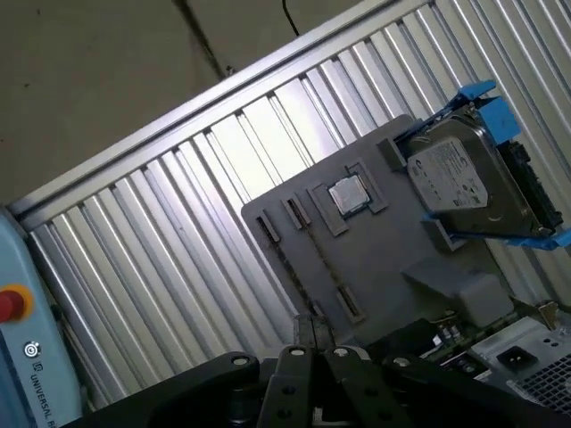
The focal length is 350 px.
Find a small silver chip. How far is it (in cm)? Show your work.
Pixel: (348, 192)
Opposite edges: (341, 180), (357, 209)
Size in the image = sqrt((357 - 341)^2 + (209 - 180)^2) = 33 px
Real size ≈ 3.4 cm
Distance = focal length * real size / size in the image = 350 * 3.4 / 33 = 36.1 cm
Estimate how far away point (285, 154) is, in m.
0.376
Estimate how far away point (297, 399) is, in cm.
8.4
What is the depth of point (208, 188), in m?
0.378
